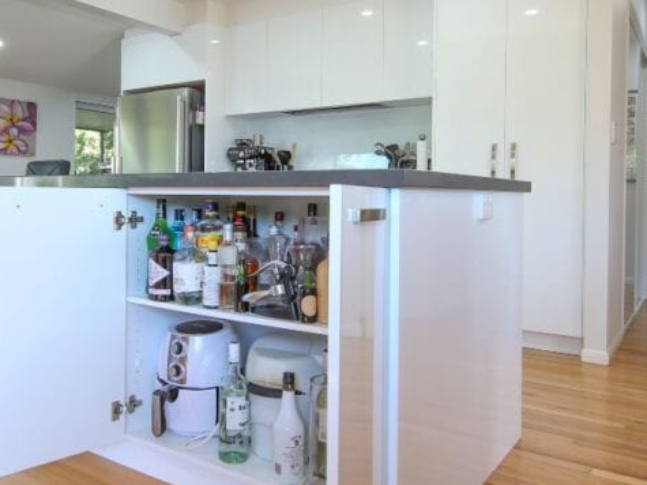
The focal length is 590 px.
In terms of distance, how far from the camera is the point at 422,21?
12.6 ft

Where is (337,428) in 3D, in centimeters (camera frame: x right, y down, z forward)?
(1, 30, 102)

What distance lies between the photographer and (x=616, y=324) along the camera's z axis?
12.0 ft

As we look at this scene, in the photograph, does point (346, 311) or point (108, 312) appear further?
point (108, 312)

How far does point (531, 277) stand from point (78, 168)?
520cm

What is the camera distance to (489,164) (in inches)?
138

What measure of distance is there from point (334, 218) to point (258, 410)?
0.76 meters

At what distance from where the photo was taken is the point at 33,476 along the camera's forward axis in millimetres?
1631

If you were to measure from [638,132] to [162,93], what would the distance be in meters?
3.53

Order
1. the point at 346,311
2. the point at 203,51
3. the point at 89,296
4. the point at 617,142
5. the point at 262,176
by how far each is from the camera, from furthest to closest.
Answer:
1. the point at 203,51
2. the point at 617,142
3. the point at 89,296
4. the point at 262,176
5. the point at 346,311

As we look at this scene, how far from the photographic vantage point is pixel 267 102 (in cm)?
440

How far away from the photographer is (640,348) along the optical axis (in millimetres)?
3681

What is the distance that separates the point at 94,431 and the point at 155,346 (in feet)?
0.94

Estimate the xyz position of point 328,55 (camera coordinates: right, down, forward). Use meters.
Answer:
(0.01, -1.34, 4.13)

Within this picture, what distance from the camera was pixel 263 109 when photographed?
444cm

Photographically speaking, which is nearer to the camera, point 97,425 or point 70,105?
point 97,425

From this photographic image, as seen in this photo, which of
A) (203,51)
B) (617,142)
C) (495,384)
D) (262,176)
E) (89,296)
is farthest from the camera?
(203,51)

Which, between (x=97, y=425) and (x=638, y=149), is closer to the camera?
(x=97, y=425)

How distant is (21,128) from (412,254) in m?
6.17

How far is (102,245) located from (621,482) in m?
1.62

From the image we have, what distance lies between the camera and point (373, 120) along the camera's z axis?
4358mm

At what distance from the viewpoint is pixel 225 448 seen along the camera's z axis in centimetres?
155

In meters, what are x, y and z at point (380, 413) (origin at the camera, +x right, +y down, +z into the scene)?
(0.10, 0.34, 1.26)
